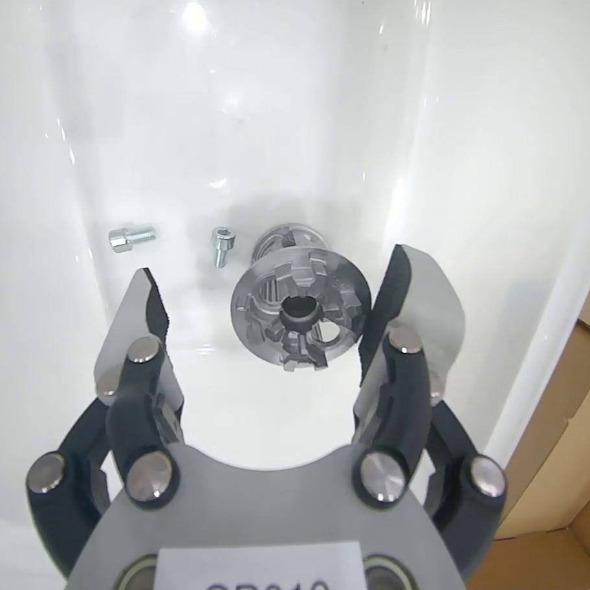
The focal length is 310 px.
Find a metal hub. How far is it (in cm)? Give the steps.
Pixel: (300, 307)
Edge pixels: (245, 274), (361, 329)
Size in pixels = √((361 − 245)² + (329 − 274)²) = 128 px
True size ≈ 4.5 cm
Distance = focal length × true size ÷ size in pixels = 310 × 4.5 ÷ 128 = 10.9 cm
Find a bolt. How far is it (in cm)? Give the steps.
Pixel: (222, 236)
Edge pixels: (224, 227), (224, 266)
Size in pixels = 266 − 227 = 39 px
True size ≈ 2.2 cm
Distance = focal length × true size ÷ size in pixels = 310 × 2.2 ÷ 39 = 17.5 cm
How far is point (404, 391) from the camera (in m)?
0.072
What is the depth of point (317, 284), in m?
0.106
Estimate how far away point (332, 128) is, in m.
0.154
